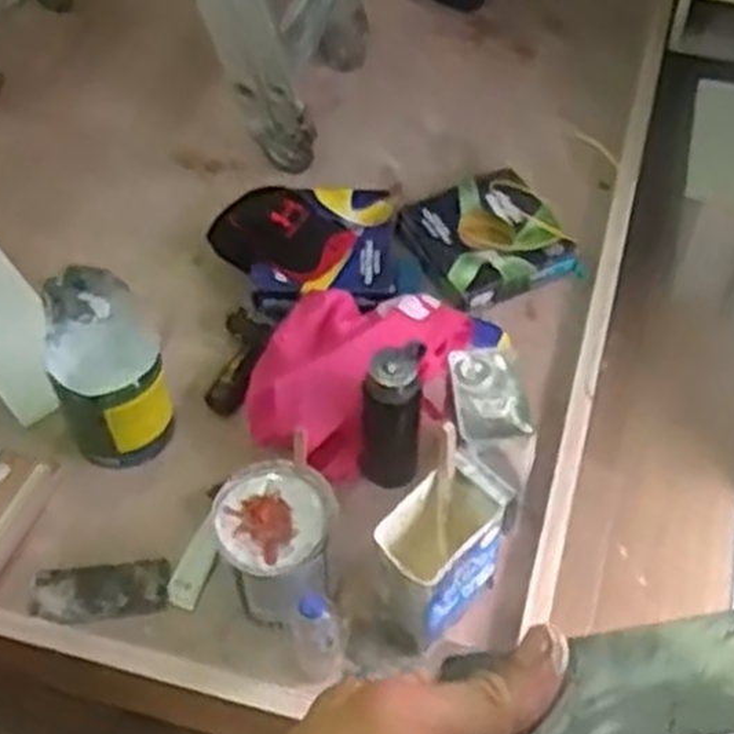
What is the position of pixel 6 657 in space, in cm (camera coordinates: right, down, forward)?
(-59.4, 47.9, 173.6)

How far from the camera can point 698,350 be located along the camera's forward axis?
2159 mm

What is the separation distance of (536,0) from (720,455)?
3.418 feet

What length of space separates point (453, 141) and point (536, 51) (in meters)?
0.283

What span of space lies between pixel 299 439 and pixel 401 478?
218 mm

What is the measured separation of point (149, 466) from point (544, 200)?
839mm

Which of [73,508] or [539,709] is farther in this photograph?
[73,508]

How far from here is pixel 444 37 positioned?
2253mm

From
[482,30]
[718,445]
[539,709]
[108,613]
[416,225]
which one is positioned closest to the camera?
[539,709]

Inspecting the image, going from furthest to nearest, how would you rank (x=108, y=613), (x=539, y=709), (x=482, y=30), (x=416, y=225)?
(x=482, y=30)
(x=416, y=225)
(x=108, y=613)
(x=539, y=709)

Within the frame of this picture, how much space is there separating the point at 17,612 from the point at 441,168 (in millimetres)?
1190

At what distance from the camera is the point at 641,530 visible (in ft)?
6.272

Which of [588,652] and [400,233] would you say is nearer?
[588,652]

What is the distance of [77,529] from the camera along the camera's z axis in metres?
1.563

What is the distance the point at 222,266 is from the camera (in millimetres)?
1855

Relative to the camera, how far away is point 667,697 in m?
0.295

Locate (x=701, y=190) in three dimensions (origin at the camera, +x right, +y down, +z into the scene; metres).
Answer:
(0.686, -0.361, 2.169)

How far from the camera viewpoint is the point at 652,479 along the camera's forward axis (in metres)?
1.996

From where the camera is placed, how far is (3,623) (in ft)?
4.702

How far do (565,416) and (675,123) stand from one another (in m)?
0.937

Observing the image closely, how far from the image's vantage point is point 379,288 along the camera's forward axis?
5.634ft

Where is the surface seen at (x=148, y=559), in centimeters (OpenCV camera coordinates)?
(-32.4, 28.5, 156.0)

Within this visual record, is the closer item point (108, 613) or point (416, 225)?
point (108, 613)
